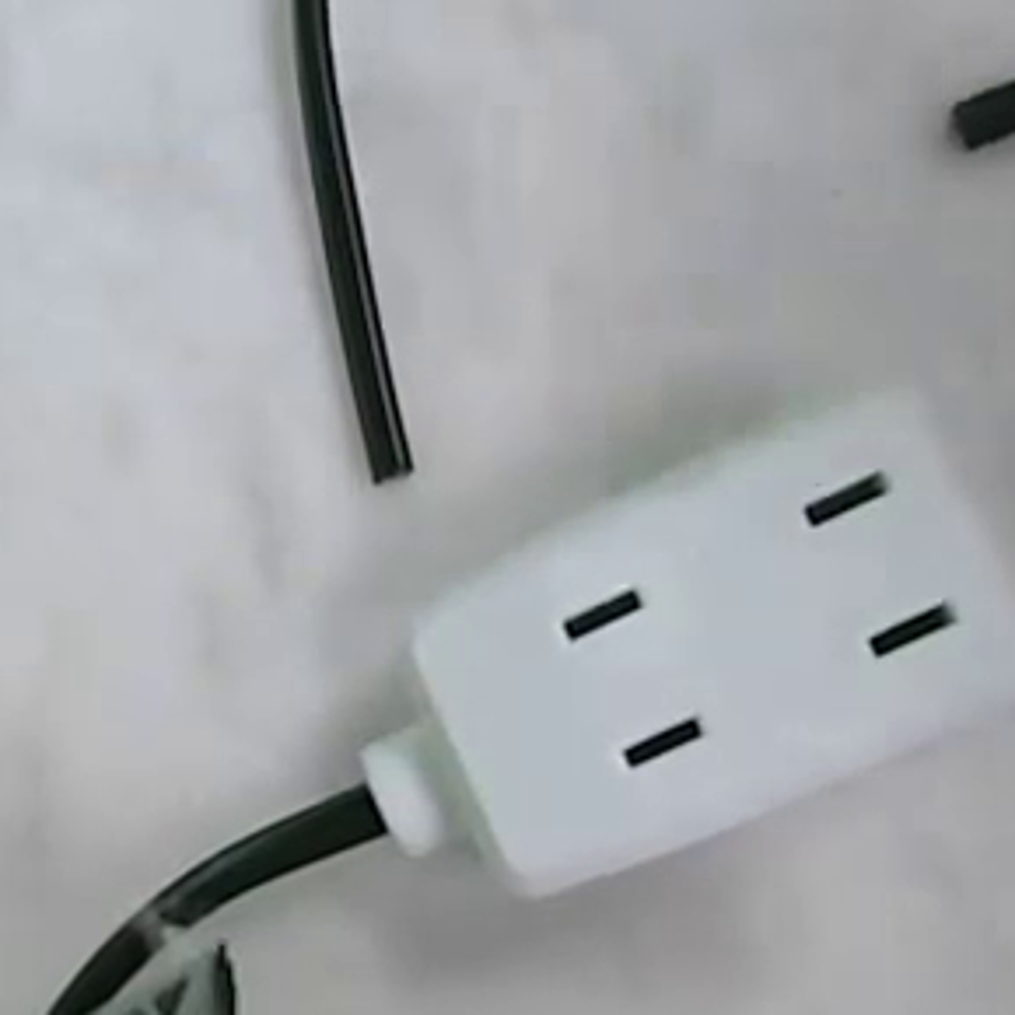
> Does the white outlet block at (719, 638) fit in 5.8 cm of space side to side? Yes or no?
Yes.
